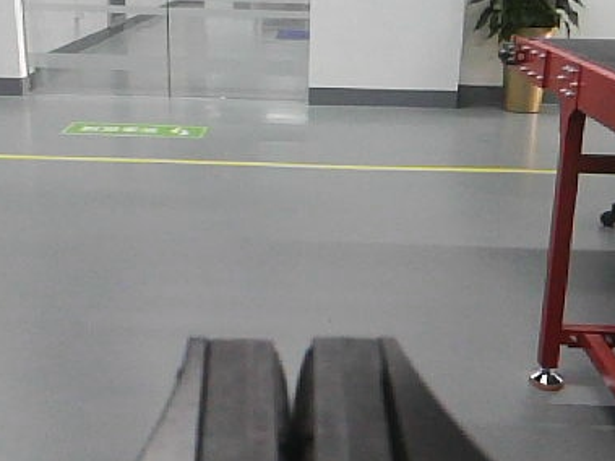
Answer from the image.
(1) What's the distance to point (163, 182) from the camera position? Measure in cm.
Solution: ~335.9 cm
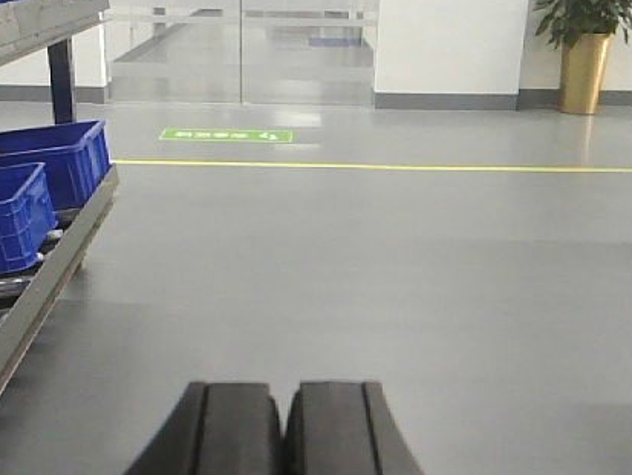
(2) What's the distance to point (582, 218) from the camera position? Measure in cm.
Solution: ~304.3 cm
